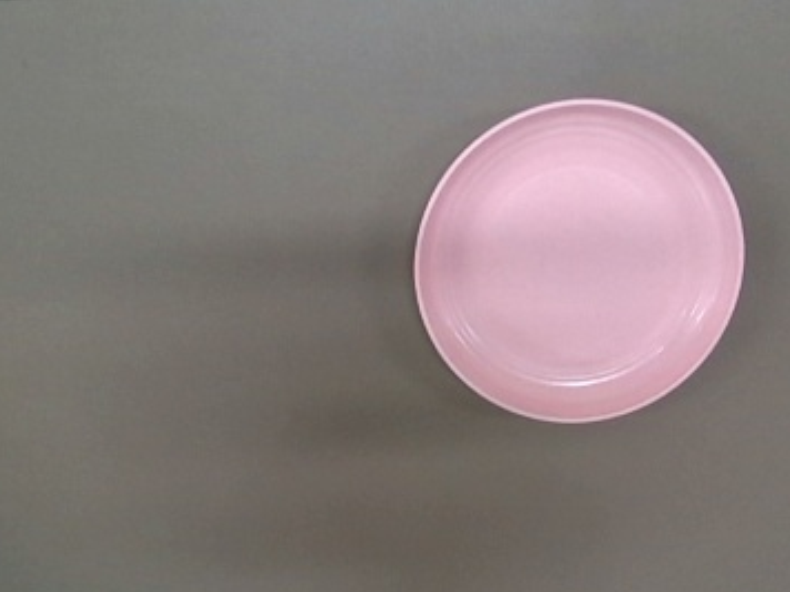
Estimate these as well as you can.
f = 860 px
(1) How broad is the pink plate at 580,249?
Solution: 199 millimeters
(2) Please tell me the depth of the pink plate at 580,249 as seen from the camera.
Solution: 534 millimeters
